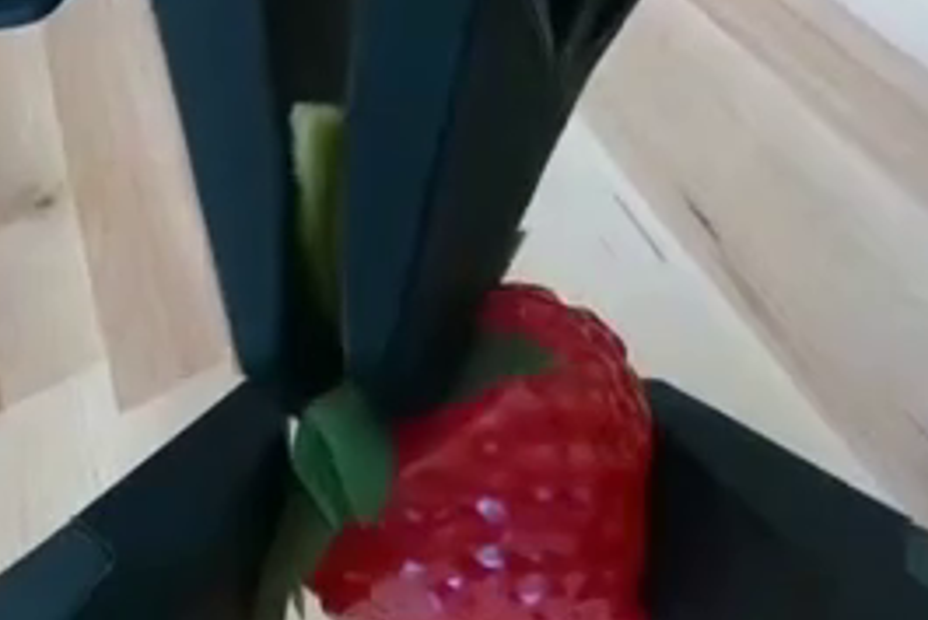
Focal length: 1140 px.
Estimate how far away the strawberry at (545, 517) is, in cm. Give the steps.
True size ≈ 2.3 cm
Endpoints: (400, 429), (643, 577)
Apparent size = √((643 - 400)² + (577 - 429)²) = 285 px
Distance from the camera = focal length × true size / apparent size = 1140 × 2.3 / 285 = 9.2 cm
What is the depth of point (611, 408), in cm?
9.1
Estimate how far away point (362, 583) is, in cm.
8.9
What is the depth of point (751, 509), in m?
0.077
